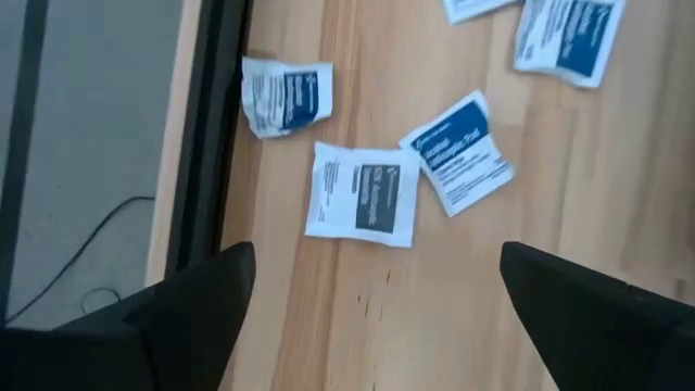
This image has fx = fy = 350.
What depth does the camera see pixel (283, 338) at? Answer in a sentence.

As far as I can tell, pixel (283, 338) is 0.190 metres from the camera.

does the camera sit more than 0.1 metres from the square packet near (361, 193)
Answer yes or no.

yes

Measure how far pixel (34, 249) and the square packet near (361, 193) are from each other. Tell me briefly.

Straight-line distance, pixel (34, 249) to the square packet near (361, 193): 1.435 metres.

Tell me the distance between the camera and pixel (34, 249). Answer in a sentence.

Measured from the camera, pixel (34, 249) is 1.148 metres away.

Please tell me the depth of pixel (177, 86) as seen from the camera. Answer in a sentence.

Pixel (177, 86) appears at a camera distance of 0.190 metres.

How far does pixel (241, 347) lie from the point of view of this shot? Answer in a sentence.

From the lens, pixel (241, 347) is about 0.191 metres away.

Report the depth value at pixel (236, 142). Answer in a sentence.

Along the camera's viewing axis, pixel (236, 142) is 0.192 metres out.

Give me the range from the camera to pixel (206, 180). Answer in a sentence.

Measured from the camera, pixel (206, 180) is 0.178 metres away.

